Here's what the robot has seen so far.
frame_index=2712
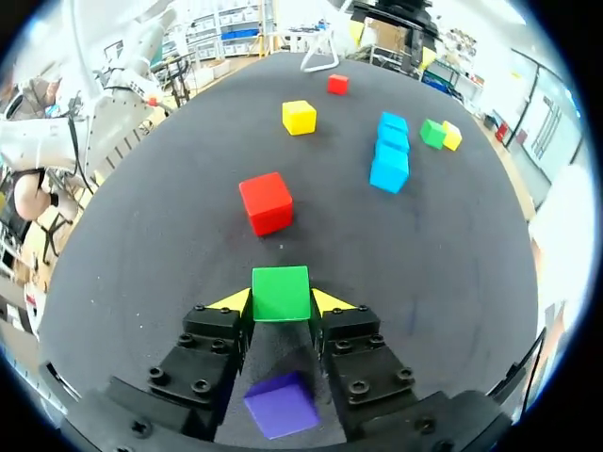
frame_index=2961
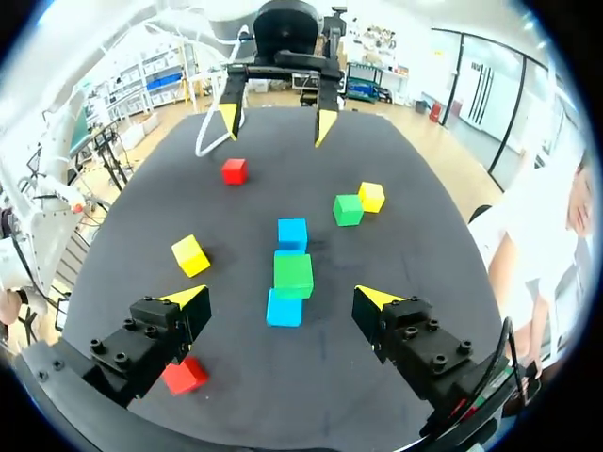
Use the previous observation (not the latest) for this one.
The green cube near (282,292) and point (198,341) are 5cm apart.
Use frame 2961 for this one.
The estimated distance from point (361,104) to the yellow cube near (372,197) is 370cm.
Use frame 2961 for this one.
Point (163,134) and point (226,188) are 282cm apart.
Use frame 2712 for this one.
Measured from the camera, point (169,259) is 14cm away.
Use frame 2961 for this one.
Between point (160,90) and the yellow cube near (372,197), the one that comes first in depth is the yellow cube near (372,197).
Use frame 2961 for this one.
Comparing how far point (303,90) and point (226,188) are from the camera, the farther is point (303,90).
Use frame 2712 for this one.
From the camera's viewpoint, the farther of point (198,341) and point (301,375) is point (301,375).
